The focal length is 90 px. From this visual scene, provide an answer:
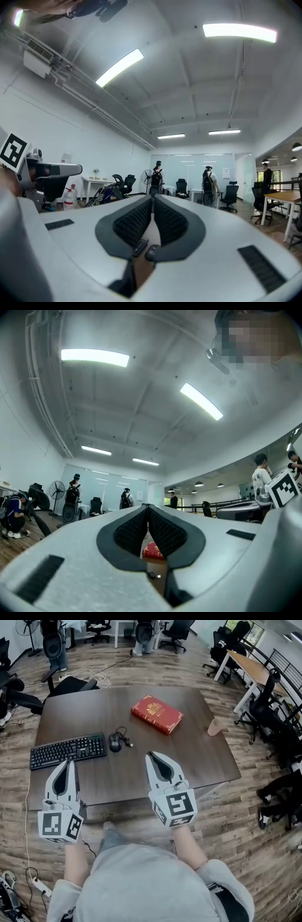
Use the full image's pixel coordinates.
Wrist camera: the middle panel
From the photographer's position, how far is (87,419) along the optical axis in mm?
2770

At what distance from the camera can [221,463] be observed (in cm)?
258.9

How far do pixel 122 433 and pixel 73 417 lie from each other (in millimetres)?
2117

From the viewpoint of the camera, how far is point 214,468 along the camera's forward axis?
2771 millimetres

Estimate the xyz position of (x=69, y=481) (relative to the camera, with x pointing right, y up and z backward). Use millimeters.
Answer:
(-3654, -928, -3052)

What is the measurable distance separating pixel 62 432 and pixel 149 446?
3.956m

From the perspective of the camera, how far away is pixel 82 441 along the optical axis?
365.5cm

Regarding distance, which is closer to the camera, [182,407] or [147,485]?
[182,407]

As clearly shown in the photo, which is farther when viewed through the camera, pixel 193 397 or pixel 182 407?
pixel 182 407

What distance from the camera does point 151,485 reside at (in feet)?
16.061

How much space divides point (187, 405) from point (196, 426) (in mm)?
1006

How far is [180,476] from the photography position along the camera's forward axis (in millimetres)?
4219

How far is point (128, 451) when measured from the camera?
451.3 cm

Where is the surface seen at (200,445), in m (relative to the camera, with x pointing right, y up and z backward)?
(2.081, 0.673, -3.475)

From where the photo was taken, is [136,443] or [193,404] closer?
[193,404]

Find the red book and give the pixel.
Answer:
[153,551]

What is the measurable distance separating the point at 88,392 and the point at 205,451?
4.490 meters

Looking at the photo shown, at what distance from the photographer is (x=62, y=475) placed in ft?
9.834
